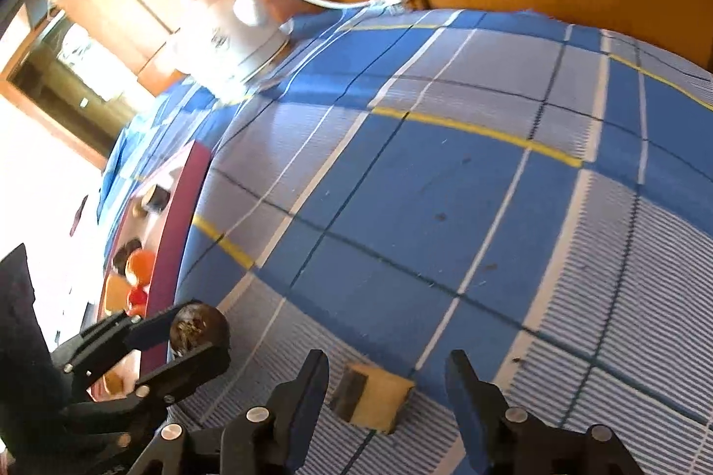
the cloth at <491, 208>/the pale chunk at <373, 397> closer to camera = the pale chunk
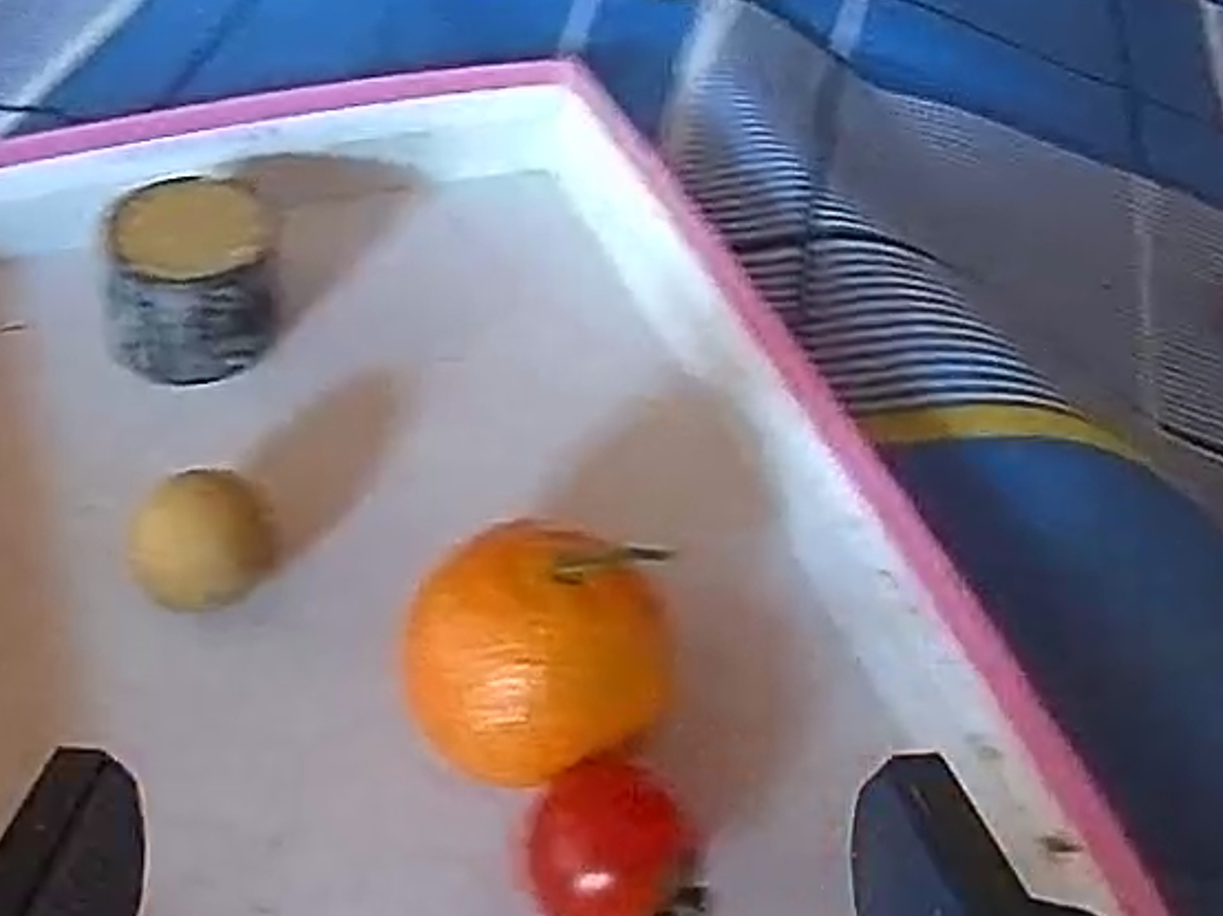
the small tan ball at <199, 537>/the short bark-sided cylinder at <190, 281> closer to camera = the small tan ball
